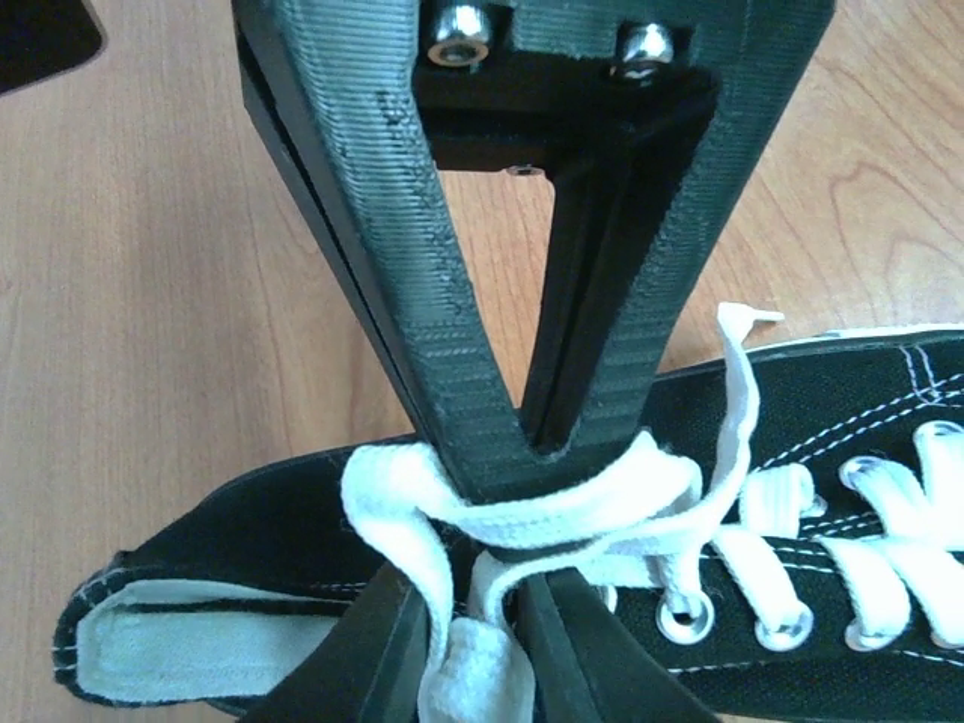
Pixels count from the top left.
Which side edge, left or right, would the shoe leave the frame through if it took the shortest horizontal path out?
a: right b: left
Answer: a: right
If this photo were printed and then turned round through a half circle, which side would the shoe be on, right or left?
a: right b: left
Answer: b: left
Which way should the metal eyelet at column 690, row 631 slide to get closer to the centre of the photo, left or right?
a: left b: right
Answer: a: left
